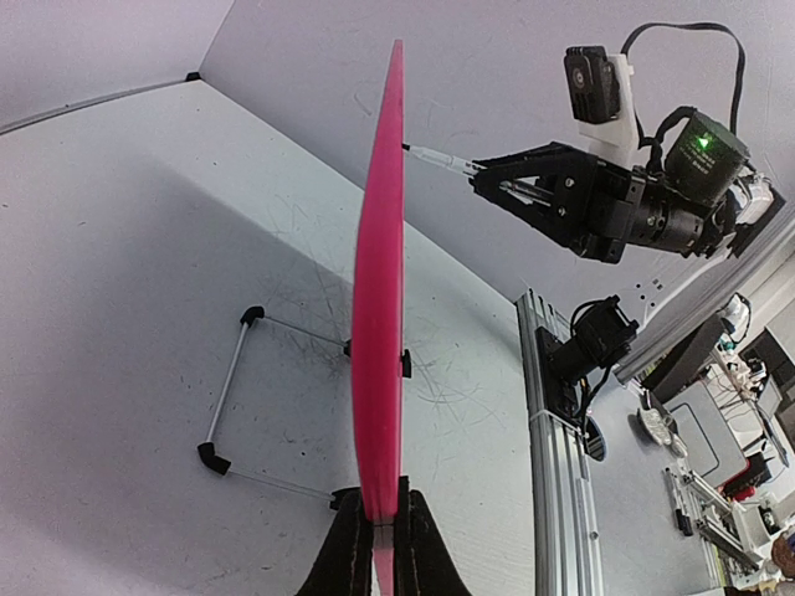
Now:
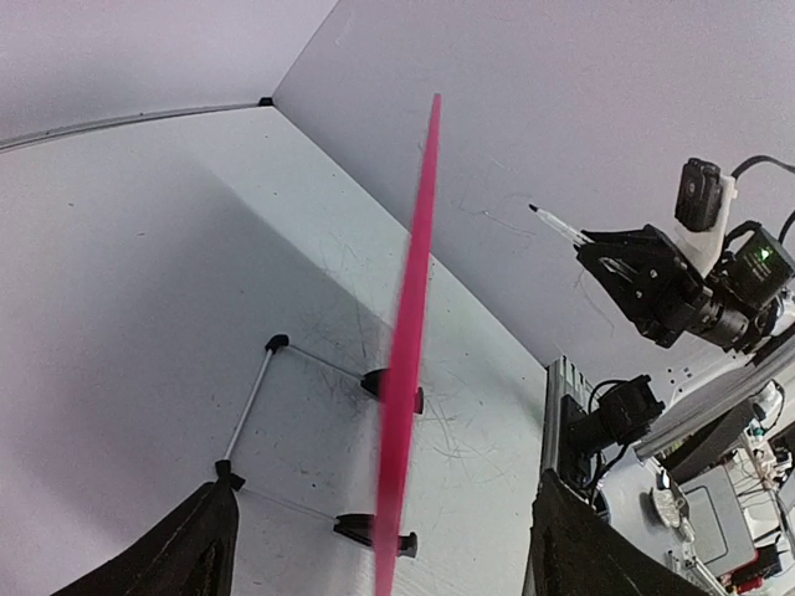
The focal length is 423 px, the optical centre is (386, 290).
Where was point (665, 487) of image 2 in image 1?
[650, 407]
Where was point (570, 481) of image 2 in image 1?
[559, 411]
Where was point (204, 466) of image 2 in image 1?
[185, 453]
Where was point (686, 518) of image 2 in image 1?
[676, 434]
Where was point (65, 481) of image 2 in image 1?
[43, 498]
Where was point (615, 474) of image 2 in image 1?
[601, 400]
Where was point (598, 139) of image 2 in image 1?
[537, 68]
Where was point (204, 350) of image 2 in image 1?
[165, 332]
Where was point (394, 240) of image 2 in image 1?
[342, 194]
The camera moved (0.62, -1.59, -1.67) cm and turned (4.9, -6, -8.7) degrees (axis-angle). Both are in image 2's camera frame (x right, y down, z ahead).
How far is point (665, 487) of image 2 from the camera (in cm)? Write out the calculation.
Same point in image 1: (650, 407)
Lens distortion: too large to triangulate
Depth by eye ≈ 76.3 cm
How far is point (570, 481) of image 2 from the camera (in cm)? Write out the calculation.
Same point in image 1: (559, 411)
Lens distortion: too large to triangulate
Depth by eye ≈ 52.4 cm
